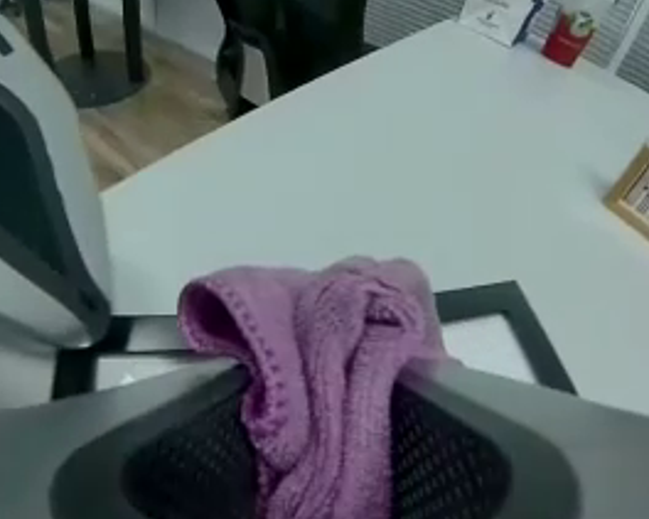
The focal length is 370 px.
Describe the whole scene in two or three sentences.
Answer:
In the foreground, gray gripper jaws with black textured pads hold a pinkish-purple cloth over a white table. A dark rectangular frame lies on the table beneath the cloth, with a wooden-framed object at the right edge and a red container near the far edge. Beyond the table are a black chair and a wood-look floor.
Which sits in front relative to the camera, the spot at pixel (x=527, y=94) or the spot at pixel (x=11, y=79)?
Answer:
spot at pixel (x=11, y=79)
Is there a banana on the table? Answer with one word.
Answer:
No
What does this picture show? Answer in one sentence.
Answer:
A robot gripper is holding a bunched purple cloth above a white table with a dark rectangular frame on it.
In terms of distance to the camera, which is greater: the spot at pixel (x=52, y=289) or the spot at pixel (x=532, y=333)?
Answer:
spot at pixel (x=532, y=333)
